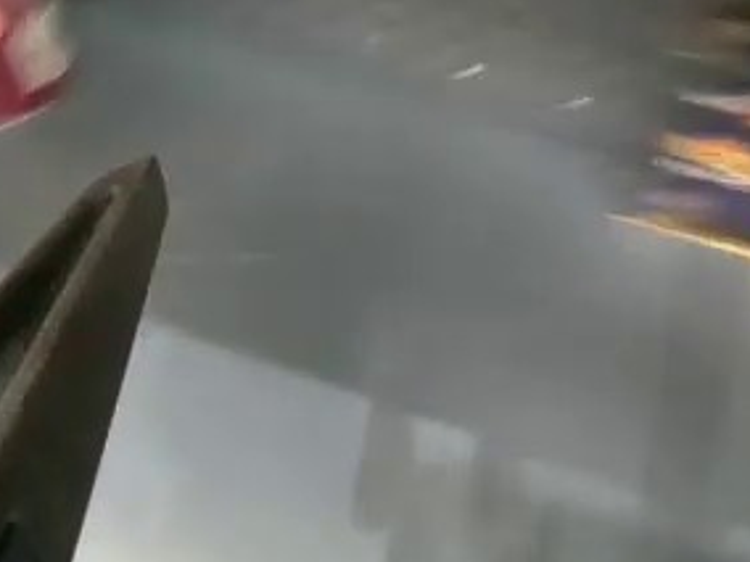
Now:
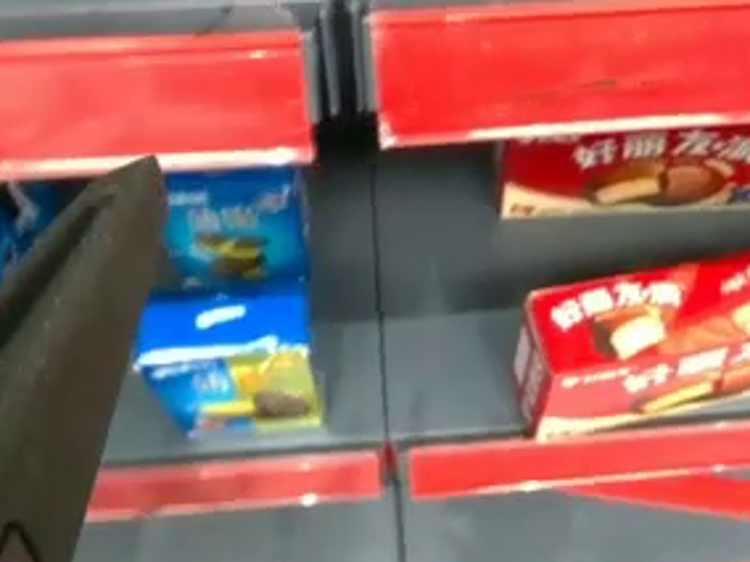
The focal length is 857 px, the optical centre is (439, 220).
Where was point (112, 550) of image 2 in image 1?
out of view
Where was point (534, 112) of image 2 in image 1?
out of view
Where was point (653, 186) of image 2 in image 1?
out of view
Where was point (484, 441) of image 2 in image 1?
out of view
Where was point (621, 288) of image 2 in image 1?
out of view
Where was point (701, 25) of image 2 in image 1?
out of view
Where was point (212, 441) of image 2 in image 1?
out of view
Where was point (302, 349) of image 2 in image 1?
out of view
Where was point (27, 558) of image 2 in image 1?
on the gripper
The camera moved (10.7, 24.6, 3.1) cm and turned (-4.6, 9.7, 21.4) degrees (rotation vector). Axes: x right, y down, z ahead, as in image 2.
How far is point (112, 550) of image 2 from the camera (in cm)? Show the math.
Same point in image 1: out of view, so can't triangulate
Depth by eye ≈ 85.4 cm
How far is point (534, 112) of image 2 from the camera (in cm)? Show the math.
Same point in image 1: out of view, so can't triangulate
Depth by eye ≈ 25.6 cm
